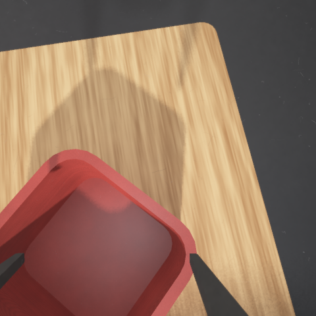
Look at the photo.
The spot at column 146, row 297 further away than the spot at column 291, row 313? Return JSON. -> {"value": false}
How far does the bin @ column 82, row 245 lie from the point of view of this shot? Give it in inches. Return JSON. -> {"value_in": 9.3}
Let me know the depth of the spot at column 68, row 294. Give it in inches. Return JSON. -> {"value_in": 8.9}
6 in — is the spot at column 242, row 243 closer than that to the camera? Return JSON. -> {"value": false}
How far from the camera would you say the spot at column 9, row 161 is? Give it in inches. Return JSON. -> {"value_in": 9.9}
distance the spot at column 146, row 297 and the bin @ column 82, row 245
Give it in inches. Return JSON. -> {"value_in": 2.9}
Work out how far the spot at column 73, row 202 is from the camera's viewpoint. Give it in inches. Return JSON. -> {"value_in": 9.6}
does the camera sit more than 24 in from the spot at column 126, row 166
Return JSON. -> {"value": false}
